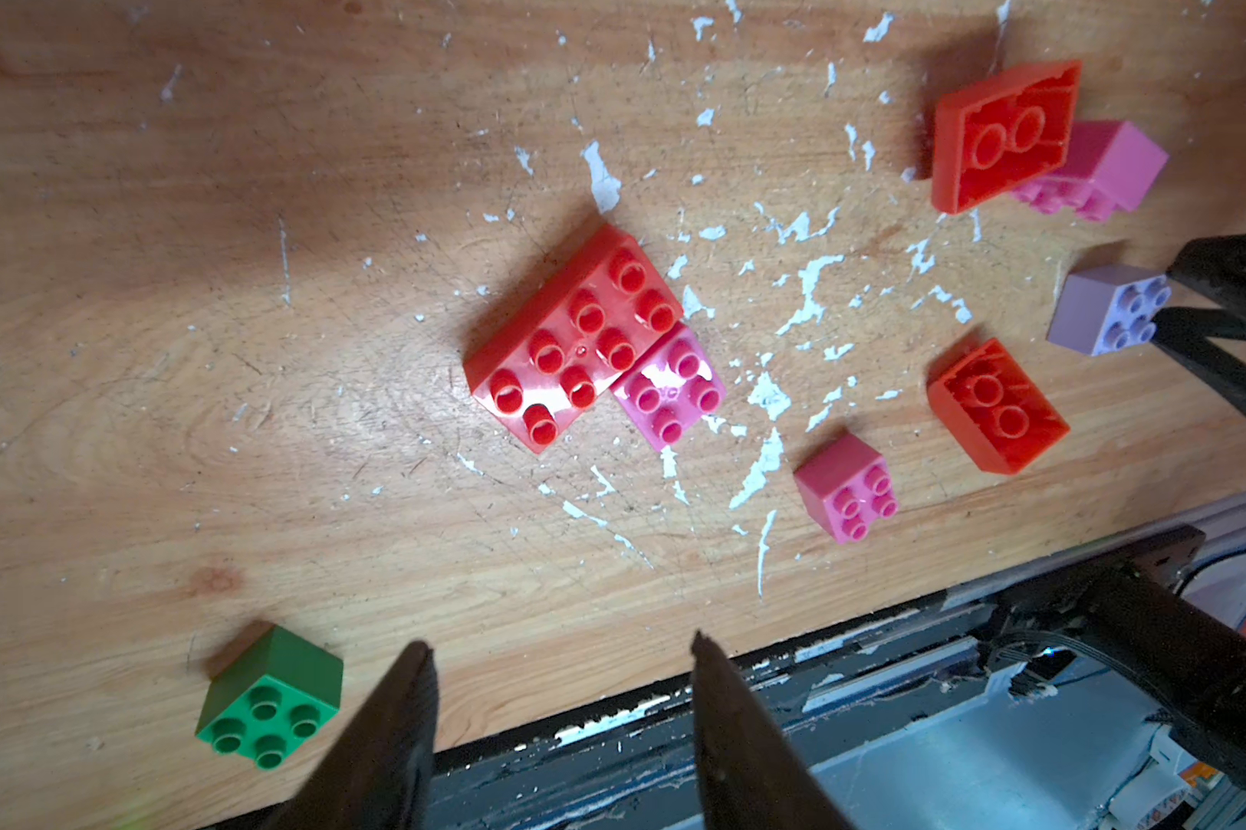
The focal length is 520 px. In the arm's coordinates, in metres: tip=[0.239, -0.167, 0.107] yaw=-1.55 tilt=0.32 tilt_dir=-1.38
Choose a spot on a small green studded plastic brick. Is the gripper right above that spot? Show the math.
Small green studded plastic brick: pixel (273, 699)
Spot straight below the gripper: (470, 423)
Gap right in the image ≈ -0.074 m
Gap up in the image ≈ -0.073 m
Image right, in the arm's axes = (cos(yaw), sin(yaw)) = (cos(-1.55), sin(-1.55)) = (0.021, -1.000)
Image up, in the arm's axes = (-sin(yaw), cos(yaw)) = (1.000, 0.021)
Move = gap right · image right + gap up · image up = -0.074 · (0.021, -1.000) + (-0.073) · (1.000, 0.021) = (-0.075, 0.072) m
Goal = tip + move = (0.239, -0.167) + (-0.075, 0.072) = (0.164, -0.095) m
Length of the move = √((-0.075)² + 0.072²) = 0.104 m
Lined up (within 0.02 m)? 0.104 ≥ 0.02, so no
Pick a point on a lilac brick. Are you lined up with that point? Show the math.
Lilac brick: pixel (1111, 300)
Spot straight below the gripper: (470, 423)
Gap right in the image ≈ 0.275 m
Gap up in the image ≈ 0.021 m
Image right, in the arm's axes = (cos(yaw), sin(yaw)) = (cos(-1.55), sin(-1.55)) = (0.021, -1.000)
Image up, in the arm's axes = (-sin(yaw), cos(yaw)) = (1.000, 0.021)
Move = gap right · image right + gap up · image up = 0.275 · (0.021, -1.000) + 0.021 · (1.000, 0.021) = (0.027, -0.275) m
Goal = tip + move = (0.239, -0.167) + (0.027, -0.275) = (0.266, -0.442) m
Length of the move = √(0.027² + (-0.275)²) = 0.276 m
Lined up (within 0.02 m)? 0.276 ≥ 0.02, so no
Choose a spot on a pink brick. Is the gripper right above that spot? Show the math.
Pink brick: pixel (846, 485)
Spot straight below the gripper: (470, 423)
Gap right in the image ≈ 0.149 m
Gap up in the image ≈ -0.042 m
Image right, in the arm's axes = (cos(yaw), sin(yaw)) = (cos(-1.55), sin(-1.55)) = (0.021, -1.000)
Image up, in the arm's axes = (-sin(yaw), cos(yaw)) = (1.000, 0.021)
Move = gap right · image right + gap up · image up = 0.149 · (0.021, -1.000) + (-0.042) · (1.000, 0.021) = (-0.039, -0.150) m
Goal = tip + move = (0.239, -0.167) + (-0.039, -0.150) = (0.200, -0.317) m
Length of the move = √((-0.039)² + (-0.150)²) = 0.155 m
Lined up (within 0.02 m)? 0.155 ≥ 0.02, so no
